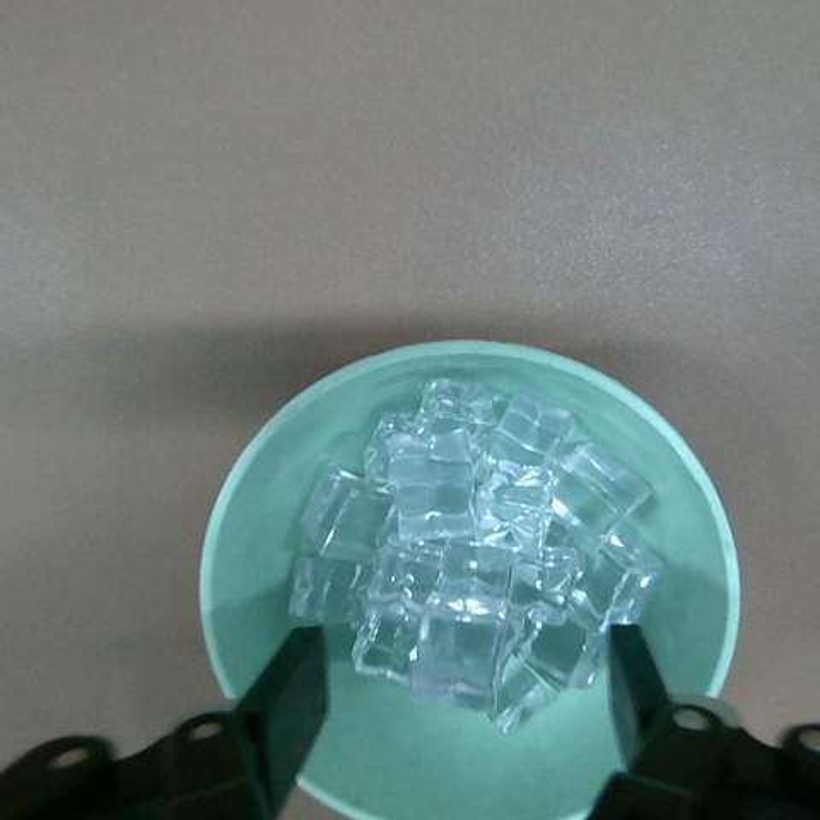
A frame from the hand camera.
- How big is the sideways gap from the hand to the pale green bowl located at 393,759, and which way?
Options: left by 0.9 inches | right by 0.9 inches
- left by 0.9 inches
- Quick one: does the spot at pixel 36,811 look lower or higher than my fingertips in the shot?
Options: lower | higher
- lower
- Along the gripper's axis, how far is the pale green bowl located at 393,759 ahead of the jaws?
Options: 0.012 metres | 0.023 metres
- 0.023 metres
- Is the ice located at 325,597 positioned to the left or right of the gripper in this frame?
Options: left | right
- left
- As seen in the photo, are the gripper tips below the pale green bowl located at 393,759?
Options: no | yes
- no
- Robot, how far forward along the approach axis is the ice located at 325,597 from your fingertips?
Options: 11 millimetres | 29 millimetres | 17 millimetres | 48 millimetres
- 29 millimetres
